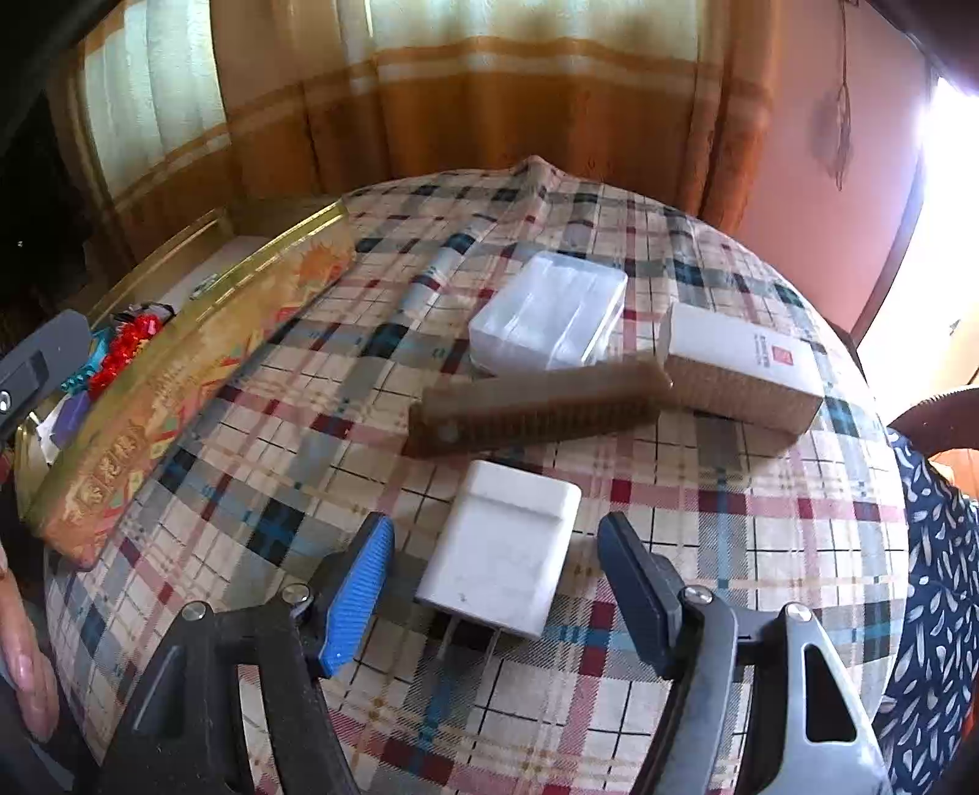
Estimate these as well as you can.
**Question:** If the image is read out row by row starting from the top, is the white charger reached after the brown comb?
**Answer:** yes

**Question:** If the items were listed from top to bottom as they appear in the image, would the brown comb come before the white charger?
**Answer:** yes

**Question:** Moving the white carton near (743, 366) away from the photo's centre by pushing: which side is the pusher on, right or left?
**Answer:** left

